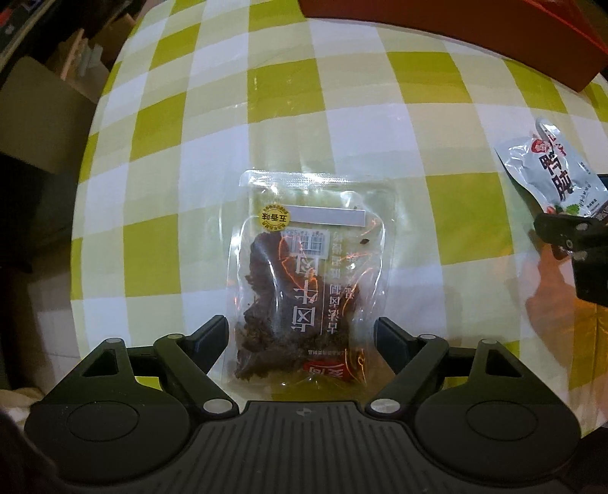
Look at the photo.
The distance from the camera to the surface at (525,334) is 13.7 centimeters.
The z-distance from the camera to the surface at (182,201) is 18.3 centimeters.
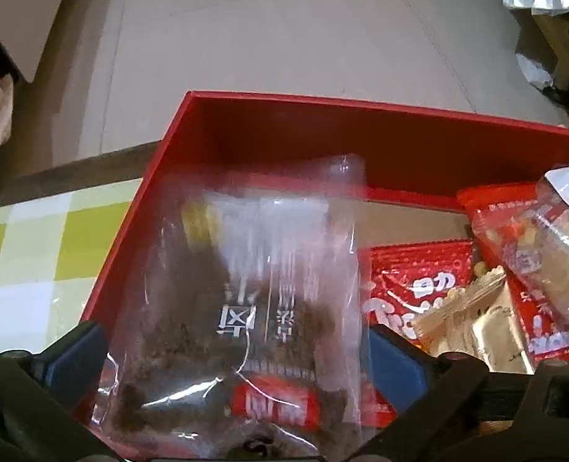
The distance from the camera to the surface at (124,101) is 75.3 centimeters.
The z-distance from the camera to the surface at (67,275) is 27.0 centimeters.
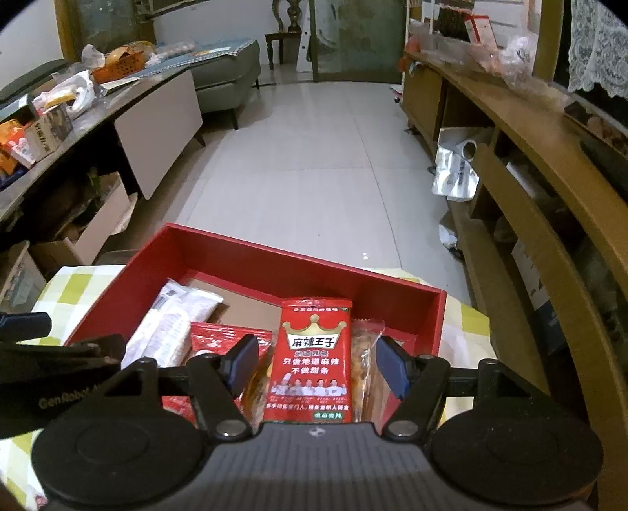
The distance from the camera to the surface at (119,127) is 54.9 centimeters.
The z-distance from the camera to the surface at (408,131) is 119.1 centimeters.
